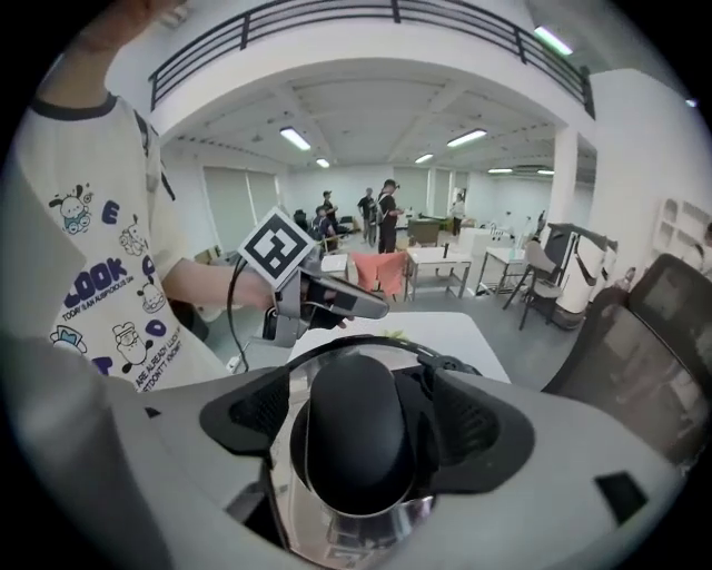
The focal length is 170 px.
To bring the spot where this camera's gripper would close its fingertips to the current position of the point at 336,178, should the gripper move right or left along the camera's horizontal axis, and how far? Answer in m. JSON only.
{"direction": "left", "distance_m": 0.893}

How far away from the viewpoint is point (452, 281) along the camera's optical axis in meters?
2.055

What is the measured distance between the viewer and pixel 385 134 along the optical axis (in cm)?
319.1

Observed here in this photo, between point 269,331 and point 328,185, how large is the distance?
6.731 metres

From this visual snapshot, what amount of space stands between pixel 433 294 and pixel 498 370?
1.937m

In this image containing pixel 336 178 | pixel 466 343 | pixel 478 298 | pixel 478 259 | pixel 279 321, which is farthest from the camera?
pixel 336 178

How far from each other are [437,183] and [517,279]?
551.4cm

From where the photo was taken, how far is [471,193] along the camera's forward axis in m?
5.818

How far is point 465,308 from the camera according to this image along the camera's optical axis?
180.6 centimetres

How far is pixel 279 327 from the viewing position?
189 mm

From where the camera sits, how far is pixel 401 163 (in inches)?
217.81

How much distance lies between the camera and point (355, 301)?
19.0 centimetres

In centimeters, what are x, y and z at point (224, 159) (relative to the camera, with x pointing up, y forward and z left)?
(264.0, 241.4, 283.5)

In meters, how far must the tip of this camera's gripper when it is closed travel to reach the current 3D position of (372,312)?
0.099

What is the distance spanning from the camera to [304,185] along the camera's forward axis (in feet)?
18.139

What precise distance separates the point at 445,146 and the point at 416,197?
8.227 feet

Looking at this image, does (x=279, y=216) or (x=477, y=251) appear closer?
(x=279, y=216)

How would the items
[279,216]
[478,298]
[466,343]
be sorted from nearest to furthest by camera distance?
[279,216]
[466,343]
[478,298]

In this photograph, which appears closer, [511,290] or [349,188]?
[511,290]

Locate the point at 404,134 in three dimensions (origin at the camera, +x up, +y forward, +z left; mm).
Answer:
(3575, 3078, -1012)

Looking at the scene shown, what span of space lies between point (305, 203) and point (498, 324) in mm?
6637

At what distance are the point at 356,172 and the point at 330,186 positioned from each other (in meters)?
1.084

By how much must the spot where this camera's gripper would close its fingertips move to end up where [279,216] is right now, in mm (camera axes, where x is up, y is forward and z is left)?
(126, 51, 77)

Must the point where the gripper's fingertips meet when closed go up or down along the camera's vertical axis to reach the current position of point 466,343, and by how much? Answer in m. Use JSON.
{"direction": "down", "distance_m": 0.115}

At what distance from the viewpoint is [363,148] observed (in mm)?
4086

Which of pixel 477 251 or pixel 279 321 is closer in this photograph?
pixel 279 321

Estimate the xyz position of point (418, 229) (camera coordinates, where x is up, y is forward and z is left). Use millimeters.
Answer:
(1643, 4572, -1660)
